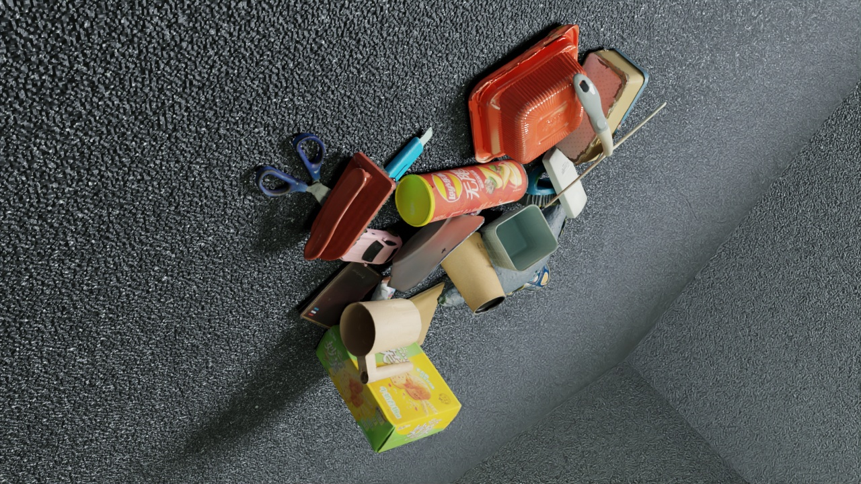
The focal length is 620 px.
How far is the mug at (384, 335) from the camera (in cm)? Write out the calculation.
Edge pixels: (378, 300), (378, 381)
Actual size across the view ≈ 12.6 cm
Size in pixels = 381 − 300 = 81 px
Depth = focal length × actual size ÷ size in pixels = 620 × 12.6 ÷ 81 = 96.4 cm
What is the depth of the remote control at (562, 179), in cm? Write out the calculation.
Edge pixels: (550, 149), (580, 213)
Actual size across the view ≈ 12.1 cm
Size in pixels = √((580 − 550)² + (213 − 149)²) = 71 px
Depth = focal length × actual size ÷ size in pixels = 620 × 12.1 ÷ 71 = 105.7 cm
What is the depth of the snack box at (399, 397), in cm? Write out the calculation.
Edge pixels: (333, 325), (406, 444)
Actual size across the view ≈ 23.0 cm
Size in pixels = √((406 − 333)² + (444 − 325)²) = 140 px
Depth = focal length × actual size ÷ size in pixels = 620 × 23.0 ÷ 140 = 101.9 cm
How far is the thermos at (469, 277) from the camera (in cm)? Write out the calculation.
Edge pixels: (457, 246), (497, 305)
Actual size across the view ≈ 12.0 cm
Size in pixels = √((497 − 457)² + (305 − 246)²) = 71 px
Depth = focal length × actual size ÷ size in pixels = 620 × 12.0 ÷ 71 = 104.8 cm
